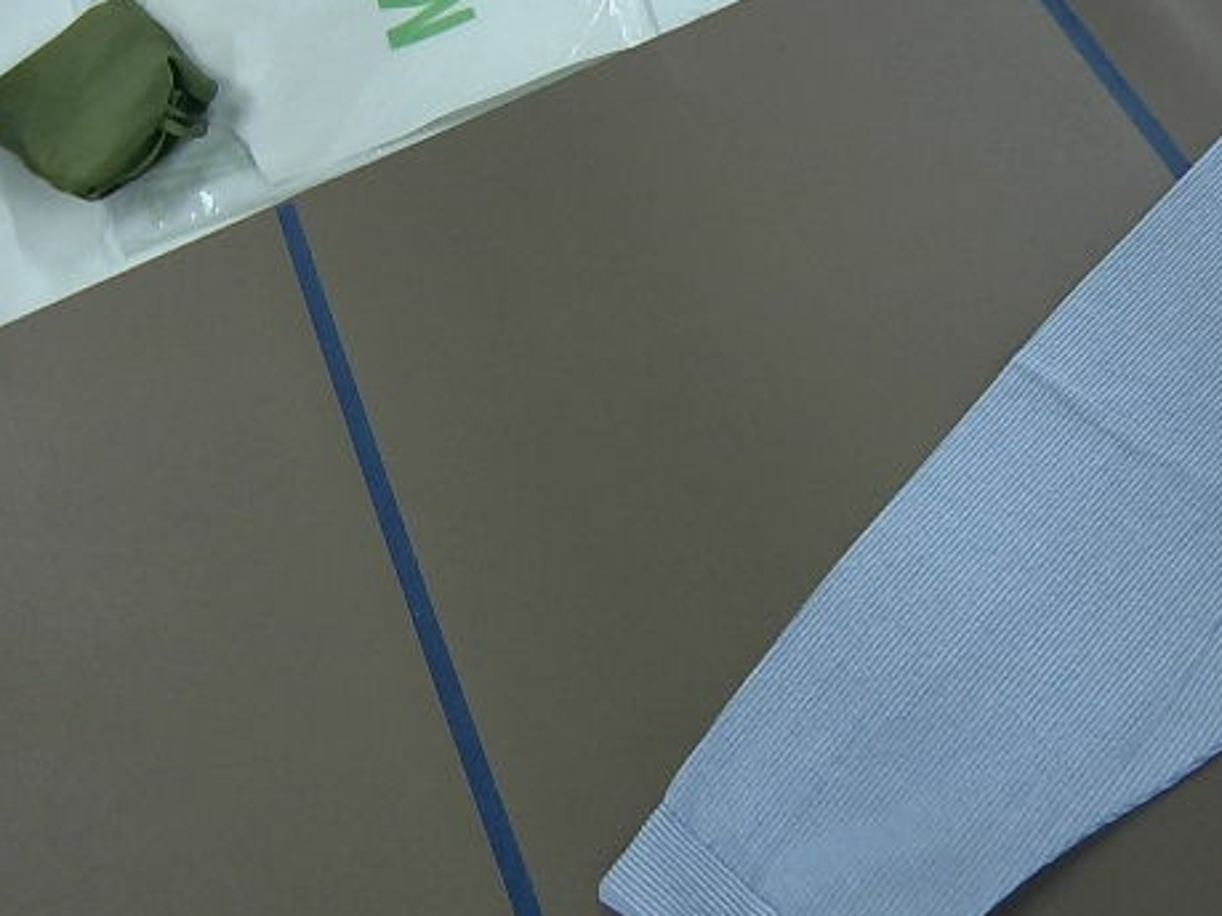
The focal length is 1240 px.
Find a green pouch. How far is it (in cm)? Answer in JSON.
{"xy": [107, 97], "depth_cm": 75.6}
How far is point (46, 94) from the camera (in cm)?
76.6
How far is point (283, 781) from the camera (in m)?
0.514
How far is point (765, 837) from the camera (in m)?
0.483
